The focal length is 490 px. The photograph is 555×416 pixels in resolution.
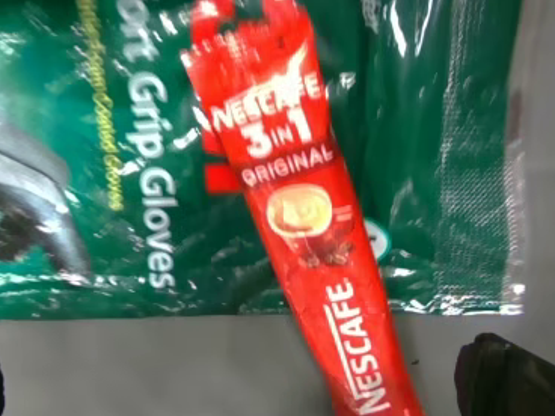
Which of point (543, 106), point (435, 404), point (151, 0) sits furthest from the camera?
point (435, 404)

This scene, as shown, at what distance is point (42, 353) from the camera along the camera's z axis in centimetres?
16.9

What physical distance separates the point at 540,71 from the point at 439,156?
37mm

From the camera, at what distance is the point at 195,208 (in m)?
0.146

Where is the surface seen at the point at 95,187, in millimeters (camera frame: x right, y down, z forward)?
(-54, -6, 142)

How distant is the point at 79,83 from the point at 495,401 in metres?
0.124

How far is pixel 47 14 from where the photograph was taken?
12.2 cm

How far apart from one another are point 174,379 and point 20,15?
0.411 ft

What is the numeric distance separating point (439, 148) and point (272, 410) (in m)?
0.105

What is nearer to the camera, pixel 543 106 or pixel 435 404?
pixel 543 106

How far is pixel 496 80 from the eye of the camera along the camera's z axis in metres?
0.139

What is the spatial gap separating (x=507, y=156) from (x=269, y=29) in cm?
7.9

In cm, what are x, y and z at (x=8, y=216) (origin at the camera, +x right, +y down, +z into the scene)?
(-8.1, 0.3, 14.2)

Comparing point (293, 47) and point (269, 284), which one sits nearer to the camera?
point (293, 47)

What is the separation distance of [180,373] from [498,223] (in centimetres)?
11.5

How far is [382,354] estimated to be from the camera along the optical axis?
0.159 meters

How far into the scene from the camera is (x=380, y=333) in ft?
0.515

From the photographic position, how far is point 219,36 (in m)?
0.128

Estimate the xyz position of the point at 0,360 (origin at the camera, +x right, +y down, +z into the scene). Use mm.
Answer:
(-100, 55, 170)

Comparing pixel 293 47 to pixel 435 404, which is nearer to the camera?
pixel 293 47

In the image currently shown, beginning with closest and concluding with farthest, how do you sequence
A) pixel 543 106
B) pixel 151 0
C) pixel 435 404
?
pixel 151 0, pixel 543 106, pixel 435 404

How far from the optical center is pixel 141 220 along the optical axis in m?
0.147

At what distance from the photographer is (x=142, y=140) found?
138 mm
